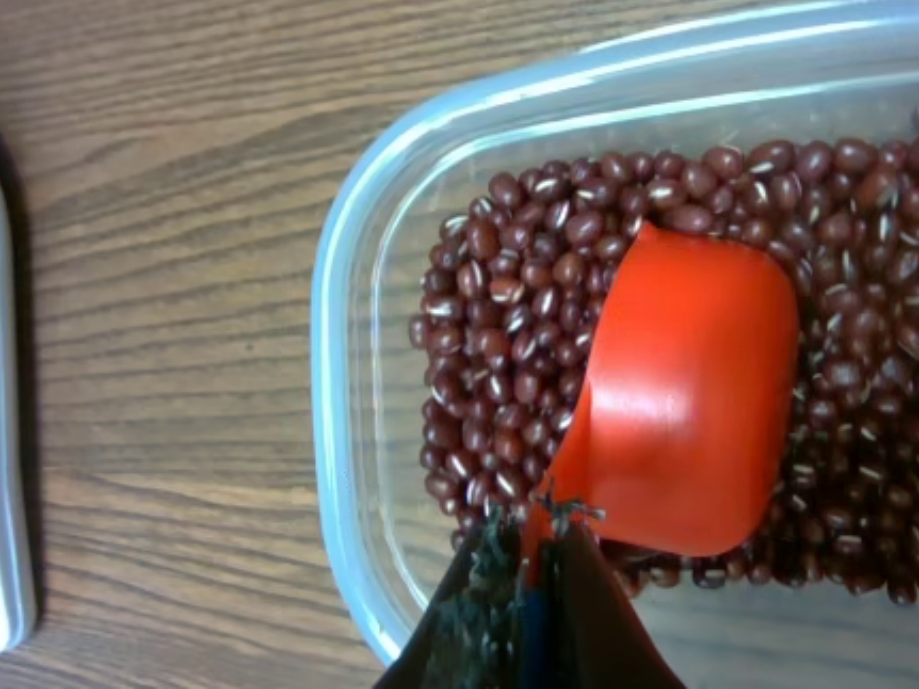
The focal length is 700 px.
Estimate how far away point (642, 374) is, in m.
0.111
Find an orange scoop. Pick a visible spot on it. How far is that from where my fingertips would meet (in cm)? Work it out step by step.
Where the fingertips would meet: pixel (547, 556), depth ~ 9.5 cm
Orange scoop: pixel (670, 453), depth ~ 11.1 cm
Ahead = object depth - fingertip depth = 11.1 - 9.5 = 1.6 cm
Right of the fingertips ~ 2.0 cm
Down from the fingertips ~ -1.1 cm
Distance = sqrt(ahead**2 + right**2 + down**2) = sqrt(1.6**2 + 2.0**2 + (-1.1)**2) = 2.8 cm
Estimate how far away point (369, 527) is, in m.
0.128
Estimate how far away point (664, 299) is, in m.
0.116
